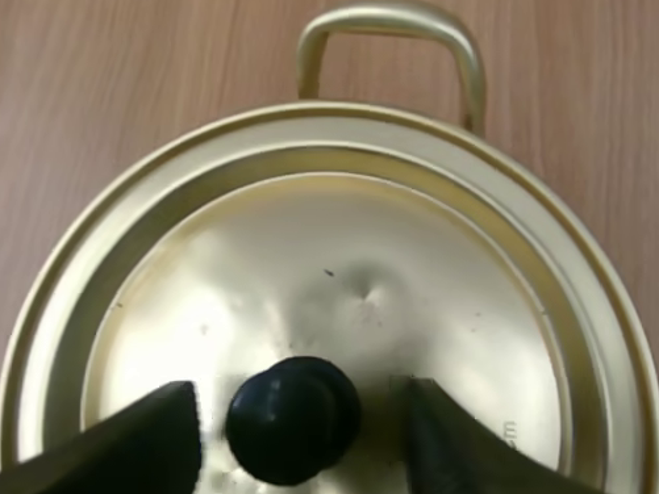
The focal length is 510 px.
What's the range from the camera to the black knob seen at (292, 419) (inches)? 4.2 inches
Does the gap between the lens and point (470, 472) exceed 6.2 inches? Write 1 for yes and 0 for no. 0
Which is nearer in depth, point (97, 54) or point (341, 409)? point (341, 409)
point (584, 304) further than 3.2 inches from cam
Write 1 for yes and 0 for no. 1
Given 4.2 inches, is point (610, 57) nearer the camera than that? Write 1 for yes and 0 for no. 0
